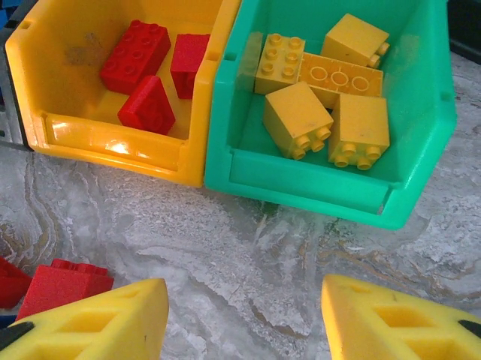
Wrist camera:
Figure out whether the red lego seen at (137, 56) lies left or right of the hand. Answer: Left
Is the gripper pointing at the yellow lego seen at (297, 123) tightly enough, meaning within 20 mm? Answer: No
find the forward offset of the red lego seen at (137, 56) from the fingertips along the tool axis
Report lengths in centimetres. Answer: 18.5 cm
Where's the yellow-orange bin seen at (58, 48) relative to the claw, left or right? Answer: Left
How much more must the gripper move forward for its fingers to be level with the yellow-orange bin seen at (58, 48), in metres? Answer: 0.139 m
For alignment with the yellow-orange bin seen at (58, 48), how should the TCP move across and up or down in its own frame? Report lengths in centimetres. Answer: Left by 11.9 cm; up by 6.9 cm
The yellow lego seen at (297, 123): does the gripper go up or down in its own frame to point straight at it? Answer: Up
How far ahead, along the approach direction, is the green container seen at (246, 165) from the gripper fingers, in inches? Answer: 3.5 in
